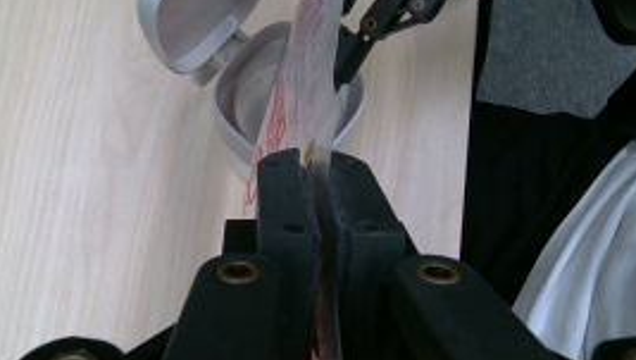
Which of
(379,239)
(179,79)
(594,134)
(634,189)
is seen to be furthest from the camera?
(594,134)

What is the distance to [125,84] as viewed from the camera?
1.240ft

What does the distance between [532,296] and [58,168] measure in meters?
0.375

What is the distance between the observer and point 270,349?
0.199 feet

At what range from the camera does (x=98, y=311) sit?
340 mm

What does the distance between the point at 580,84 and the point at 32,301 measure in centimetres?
108.3

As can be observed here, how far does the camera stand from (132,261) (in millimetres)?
350

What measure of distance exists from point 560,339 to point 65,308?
353 millimetres

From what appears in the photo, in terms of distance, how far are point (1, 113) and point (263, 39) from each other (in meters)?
0.222

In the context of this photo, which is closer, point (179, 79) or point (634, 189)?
point (179, 79)

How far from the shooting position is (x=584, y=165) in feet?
1.515

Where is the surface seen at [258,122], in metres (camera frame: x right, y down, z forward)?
(-0.034, -0.032, 0.288)

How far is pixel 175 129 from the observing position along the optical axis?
374mm

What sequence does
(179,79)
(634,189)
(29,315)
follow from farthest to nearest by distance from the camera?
(634,189) > (179,79) > (29,315)

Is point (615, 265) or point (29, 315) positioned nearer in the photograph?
point (29, 315)

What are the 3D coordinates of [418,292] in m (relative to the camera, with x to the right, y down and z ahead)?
(0.014, 0.016, 0.073)

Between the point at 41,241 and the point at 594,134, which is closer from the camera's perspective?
the point at 41,241

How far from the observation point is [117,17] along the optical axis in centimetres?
38.9

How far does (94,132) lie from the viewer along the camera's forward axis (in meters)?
0.368

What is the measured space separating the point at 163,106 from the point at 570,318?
337 mm

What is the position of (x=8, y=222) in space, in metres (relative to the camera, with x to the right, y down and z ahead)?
(-0.220, 0.030, 0.348)

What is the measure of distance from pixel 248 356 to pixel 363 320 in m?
0.032

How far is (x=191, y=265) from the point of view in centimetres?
35.3
